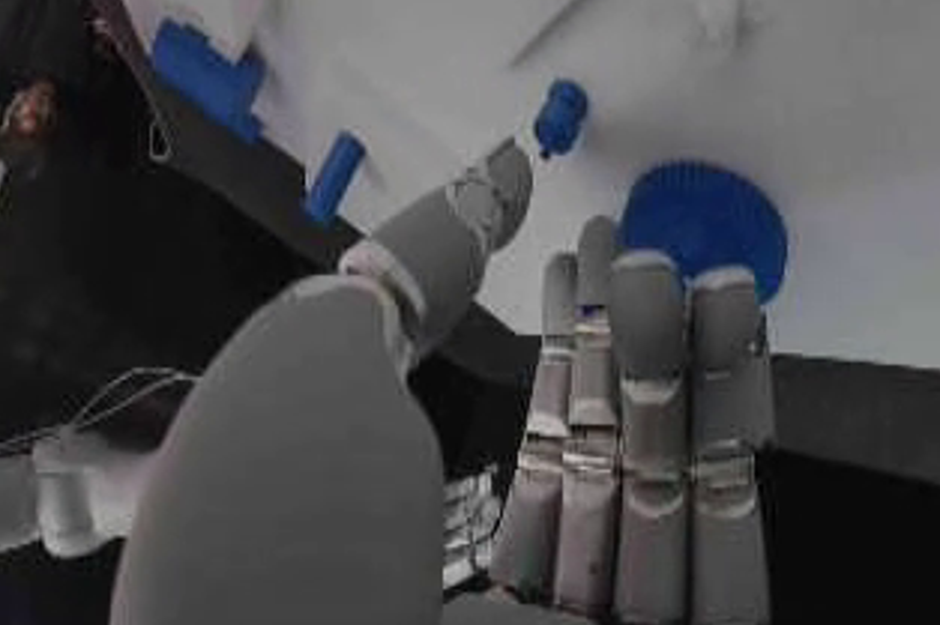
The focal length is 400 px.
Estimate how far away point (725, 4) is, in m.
0.063
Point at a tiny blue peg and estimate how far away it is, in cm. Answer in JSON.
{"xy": [558, 112], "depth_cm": 11.1}
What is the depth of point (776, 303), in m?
0.137
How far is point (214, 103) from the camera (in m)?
0.172
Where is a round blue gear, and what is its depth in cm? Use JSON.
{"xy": [702, 213], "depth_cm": 10.8}
